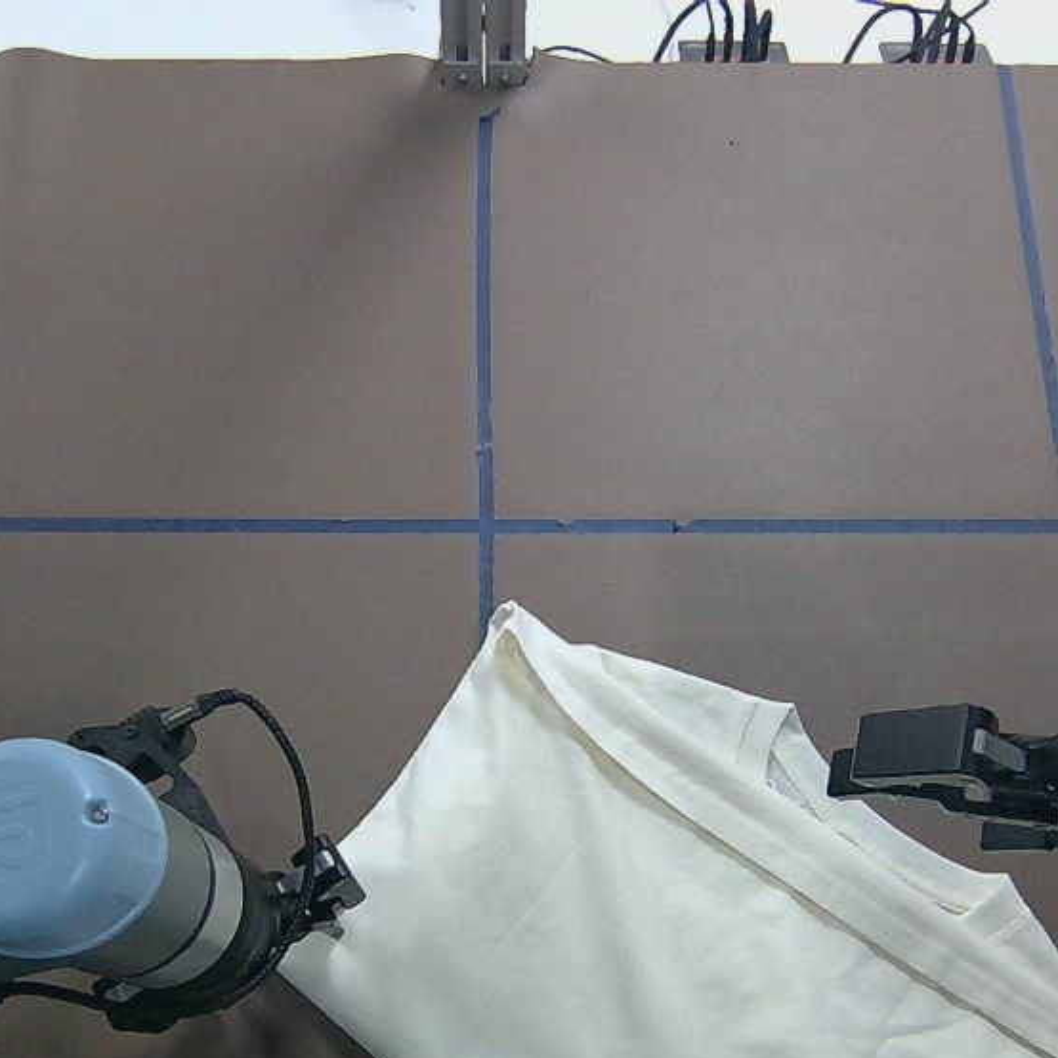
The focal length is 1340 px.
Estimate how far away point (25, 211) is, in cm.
98.0
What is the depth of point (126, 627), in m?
0.867
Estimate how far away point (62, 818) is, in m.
0.462
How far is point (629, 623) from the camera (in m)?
0.877
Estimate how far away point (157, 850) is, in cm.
49.9
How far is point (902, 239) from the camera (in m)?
0.985
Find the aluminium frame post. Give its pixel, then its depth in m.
(482, 42), 0.990 m
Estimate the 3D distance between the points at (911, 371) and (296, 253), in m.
0.451
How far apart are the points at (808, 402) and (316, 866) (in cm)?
49.4
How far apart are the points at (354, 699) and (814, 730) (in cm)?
29.4
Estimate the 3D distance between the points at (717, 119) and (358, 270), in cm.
30.4
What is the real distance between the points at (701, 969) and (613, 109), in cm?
65.6
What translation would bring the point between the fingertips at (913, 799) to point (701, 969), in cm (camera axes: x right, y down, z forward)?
-7.2, 11.5, 17.8
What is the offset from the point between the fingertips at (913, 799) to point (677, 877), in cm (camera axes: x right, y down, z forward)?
-8.4, 6.4, 19.9
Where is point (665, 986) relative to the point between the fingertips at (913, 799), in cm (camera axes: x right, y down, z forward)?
-9.4, 12.4, 17.0
